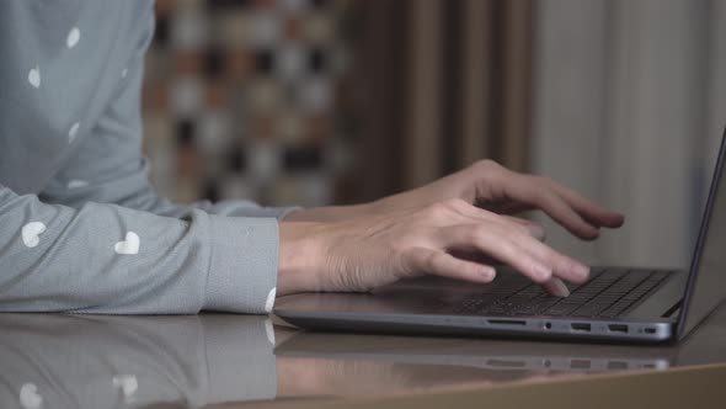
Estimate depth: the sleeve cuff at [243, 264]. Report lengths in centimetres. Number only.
106.0
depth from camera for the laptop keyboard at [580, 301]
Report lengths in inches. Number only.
40.6
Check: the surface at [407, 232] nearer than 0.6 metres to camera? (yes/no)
no
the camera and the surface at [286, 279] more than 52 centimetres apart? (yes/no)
yes
